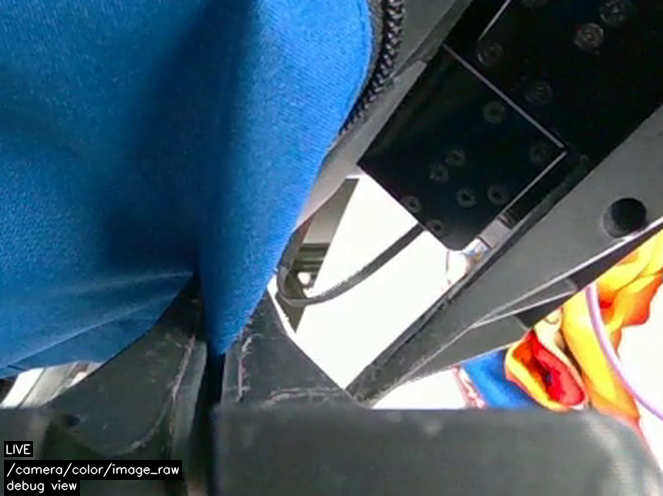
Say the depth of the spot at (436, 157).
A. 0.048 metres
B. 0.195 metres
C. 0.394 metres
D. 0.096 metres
B.

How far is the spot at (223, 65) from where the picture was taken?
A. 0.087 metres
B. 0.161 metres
A.

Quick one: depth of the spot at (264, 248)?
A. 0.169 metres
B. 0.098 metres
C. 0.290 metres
B.

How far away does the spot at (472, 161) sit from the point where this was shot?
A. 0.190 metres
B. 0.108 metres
A.

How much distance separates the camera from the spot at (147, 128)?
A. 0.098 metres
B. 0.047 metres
A.

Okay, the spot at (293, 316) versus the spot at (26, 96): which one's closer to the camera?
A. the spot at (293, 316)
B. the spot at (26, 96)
B.

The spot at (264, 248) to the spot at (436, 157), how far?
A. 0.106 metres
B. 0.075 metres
A.

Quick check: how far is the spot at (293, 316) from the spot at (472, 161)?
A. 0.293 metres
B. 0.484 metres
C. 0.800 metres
A.

